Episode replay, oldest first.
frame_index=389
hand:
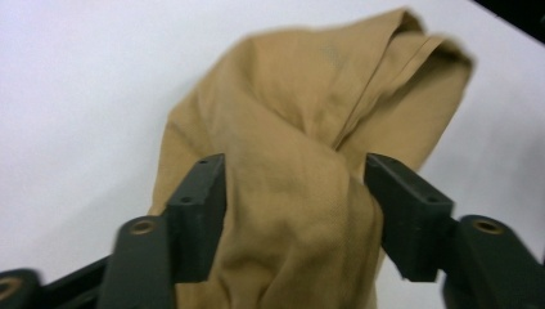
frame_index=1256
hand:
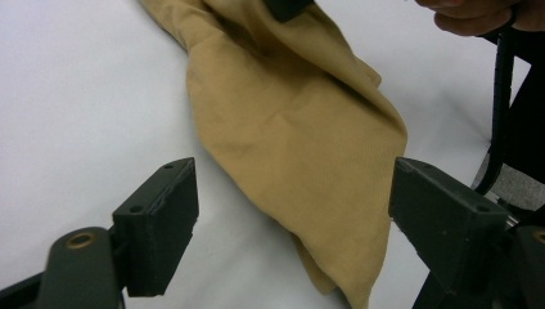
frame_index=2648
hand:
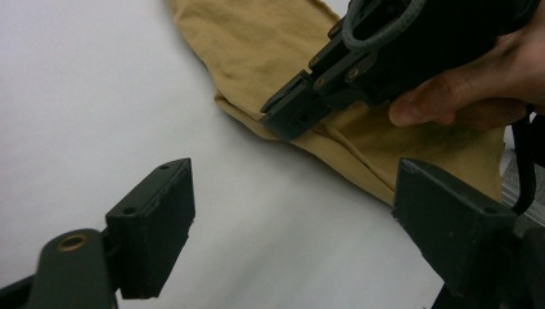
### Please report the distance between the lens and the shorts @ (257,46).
10.0 in.

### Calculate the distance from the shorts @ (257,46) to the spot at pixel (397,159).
6.1 in.

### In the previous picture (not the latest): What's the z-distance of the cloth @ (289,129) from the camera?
7.5 in.

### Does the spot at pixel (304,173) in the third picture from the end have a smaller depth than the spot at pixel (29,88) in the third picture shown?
Yes.

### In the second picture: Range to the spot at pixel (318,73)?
8.5 in.

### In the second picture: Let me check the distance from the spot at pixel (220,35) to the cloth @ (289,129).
3.8 in.

